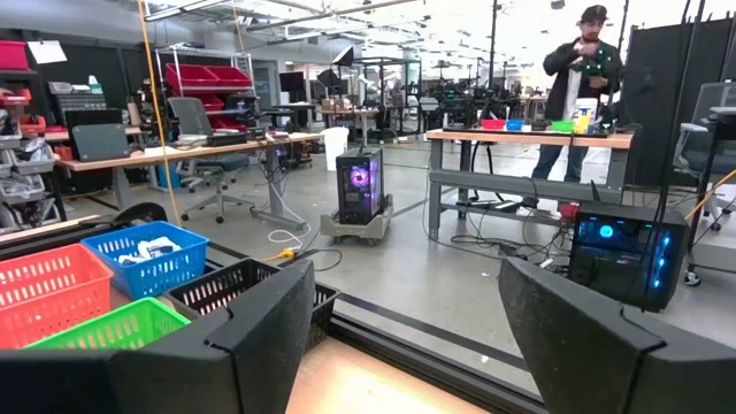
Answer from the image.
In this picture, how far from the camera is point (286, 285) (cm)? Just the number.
8.4
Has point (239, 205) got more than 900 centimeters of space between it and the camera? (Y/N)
N.
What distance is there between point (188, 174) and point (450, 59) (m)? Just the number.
3.402
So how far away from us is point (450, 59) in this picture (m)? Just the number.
4.738
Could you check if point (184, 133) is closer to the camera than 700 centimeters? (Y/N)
Y.
